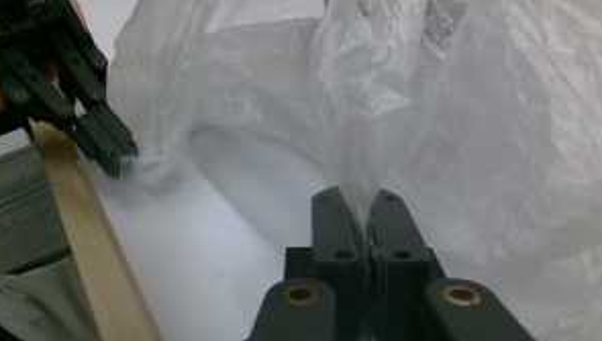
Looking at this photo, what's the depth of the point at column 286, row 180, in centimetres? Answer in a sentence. The point at column 286, row 180 sits 26.6 centimetres from the camera.
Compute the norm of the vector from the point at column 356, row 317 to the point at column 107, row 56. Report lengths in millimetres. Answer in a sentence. In the real scene, the point at column 356, row 317 and the point at column 107, row 56 are separated by 407 millimetres, point to point.
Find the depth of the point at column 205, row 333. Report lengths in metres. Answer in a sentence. From the viewpoint of this photo, the point at column 205, row 333 is 0.197 metres away.
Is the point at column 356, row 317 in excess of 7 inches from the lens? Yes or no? No
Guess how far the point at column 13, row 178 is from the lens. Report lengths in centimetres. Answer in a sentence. The depth of the point at column 13, row 178 is 138.9 centimetres.
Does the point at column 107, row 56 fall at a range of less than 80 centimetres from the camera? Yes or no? Yes
